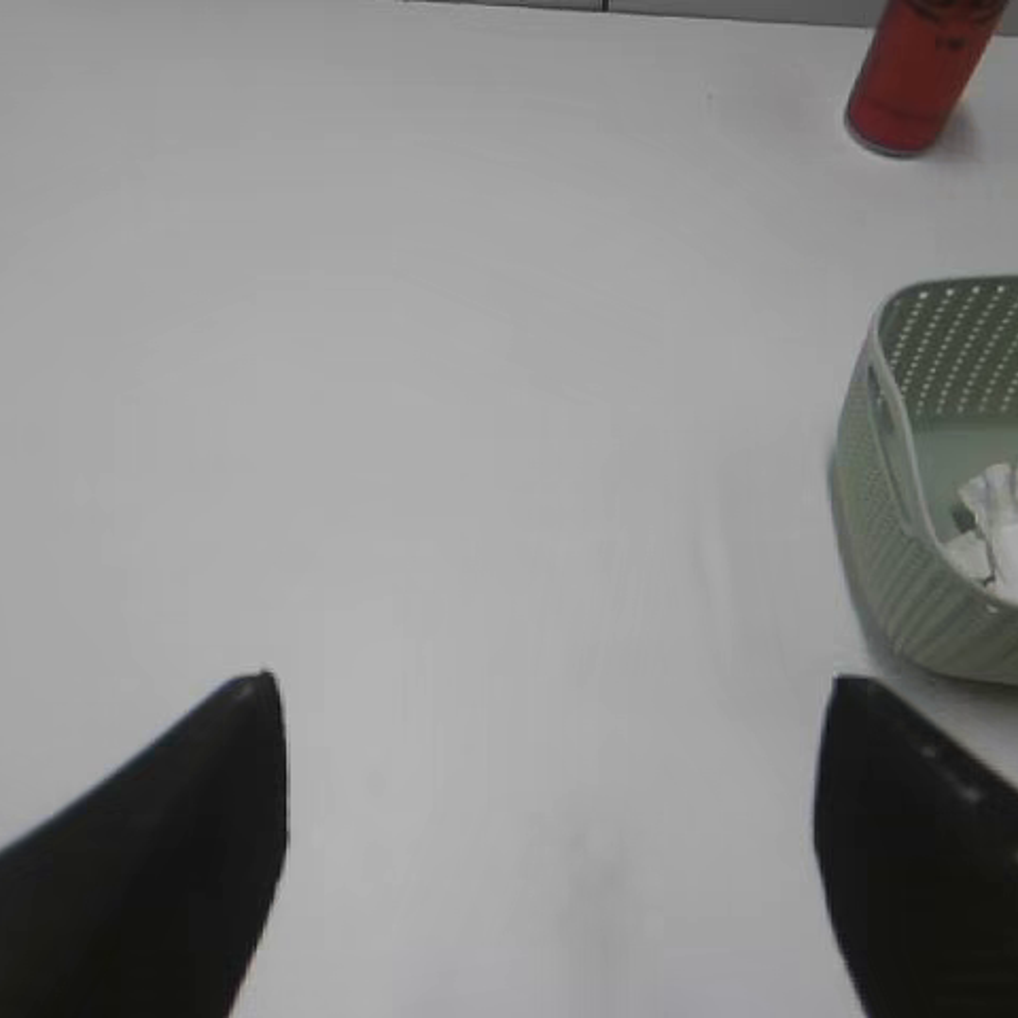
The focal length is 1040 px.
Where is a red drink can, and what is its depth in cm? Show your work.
Pixel: (925, 51)
Opposite edges: (874, 42), (963, 87)
Size in the image = √((963 - 874)² + (87 - 42)²) = 100 px
Physical size ≈ 5.0 cm
Distance = focal length · physical size / size in the image = 1040 · 5.0 / 100 = 52.0 cm
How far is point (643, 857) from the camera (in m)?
0.38
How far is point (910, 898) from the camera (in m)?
0.09
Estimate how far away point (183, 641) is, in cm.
41.1
